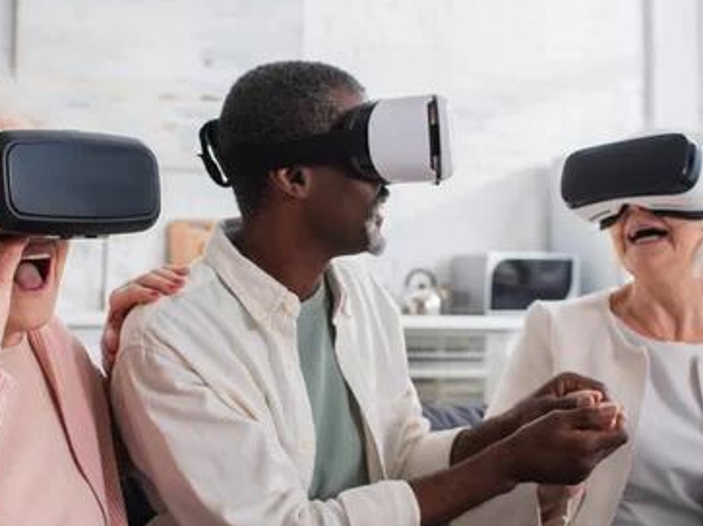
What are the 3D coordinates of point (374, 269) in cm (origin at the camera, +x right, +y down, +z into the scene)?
(9, 3, 503)

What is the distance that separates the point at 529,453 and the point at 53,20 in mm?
3396

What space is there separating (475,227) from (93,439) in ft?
12.8

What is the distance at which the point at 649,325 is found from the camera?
2.06m

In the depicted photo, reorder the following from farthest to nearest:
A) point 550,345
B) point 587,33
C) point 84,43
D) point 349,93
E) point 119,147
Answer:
point 587,33, point 84,43, point 550,345, point 349,93, point 119,147

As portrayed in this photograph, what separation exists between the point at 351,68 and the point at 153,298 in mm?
3590

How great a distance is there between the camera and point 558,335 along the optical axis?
203cm

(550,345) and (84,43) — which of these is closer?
(550,345)

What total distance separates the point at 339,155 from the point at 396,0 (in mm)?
3642

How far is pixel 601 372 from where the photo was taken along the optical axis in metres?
2.00

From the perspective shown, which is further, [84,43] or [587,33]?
[587,33]

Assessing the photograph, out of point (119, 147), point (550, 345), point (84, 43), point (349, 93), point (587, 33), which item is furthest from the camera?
point (587, 33)

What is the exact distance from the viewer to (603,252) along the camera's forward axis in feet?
16.5

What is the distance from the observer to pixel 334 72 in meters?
1.74

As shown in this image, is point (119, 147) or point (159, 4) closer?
point (119, 147)

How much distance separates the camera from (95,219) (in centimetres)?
133

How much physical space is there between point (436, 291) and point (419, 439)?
322cm

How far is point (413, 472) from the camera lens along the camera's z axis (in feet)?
5.99

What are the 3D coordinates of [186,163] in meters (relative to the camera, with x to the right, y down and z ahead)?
(-0.62, -0.38, 4.73)

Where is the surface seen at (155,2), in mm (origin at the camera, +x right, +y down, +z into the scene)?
(-731, -973, 4710)

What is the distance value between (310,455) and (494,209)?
3.79 m

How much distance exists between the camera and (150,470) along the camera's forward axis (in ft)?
5.13

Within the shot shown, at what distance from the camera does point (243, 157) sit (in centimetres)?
173
